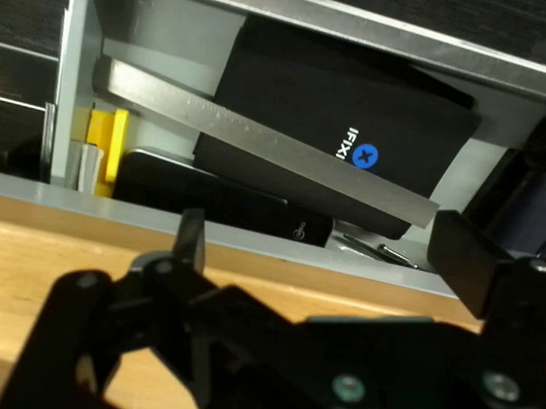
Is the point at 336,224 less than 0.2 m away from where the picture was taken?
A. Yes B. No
B
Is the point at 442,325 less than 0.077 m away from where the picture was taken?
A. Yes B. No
B
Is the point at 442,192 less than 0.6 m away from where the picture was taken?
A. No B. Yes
B
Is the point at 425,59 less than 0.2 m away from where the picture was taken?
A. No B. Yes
A
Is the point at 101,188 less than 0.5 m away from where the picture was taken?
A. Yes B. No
A
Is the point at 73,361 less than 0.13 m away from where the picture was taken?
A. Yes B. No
A
